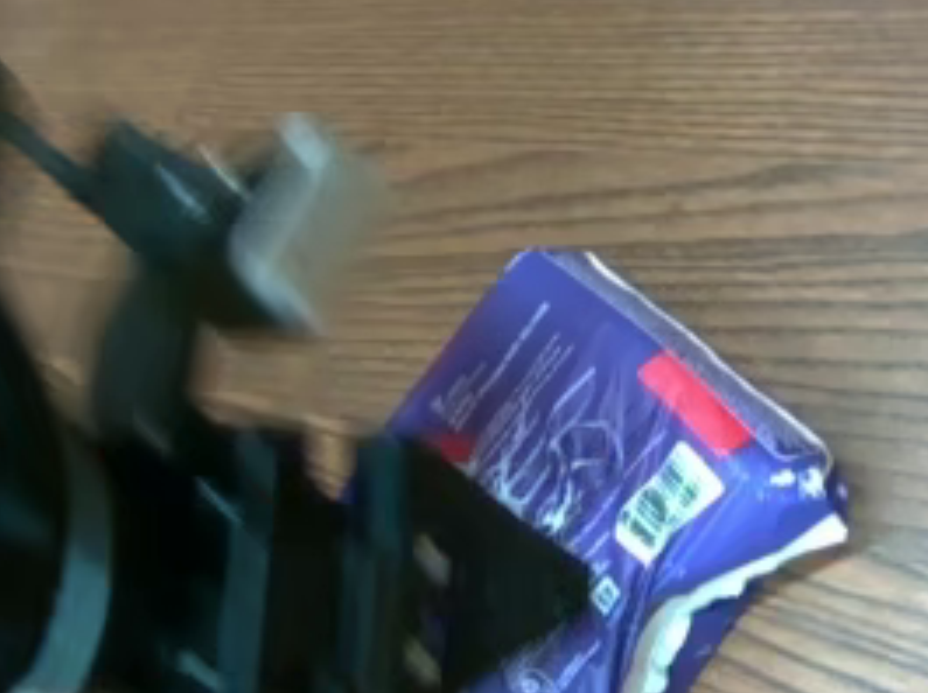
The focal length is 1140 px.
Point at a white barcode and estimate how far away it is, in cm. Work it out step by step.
Location: (677, 491)
Opposite edges: (623, 545), (705, 464)
Size in the image = sqrt((705 - 623)^2 + (545 - 464)^2) = 115 px
Actual size: about 3.1 cm
Distance from the camera = focal length * actual size / size in the image = 1140 * 3.1 / 115 = 30.7 cm
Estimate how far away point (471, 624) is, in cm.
24.2
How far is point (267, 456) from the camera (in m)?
0.22
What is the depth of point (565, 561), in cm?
27.3
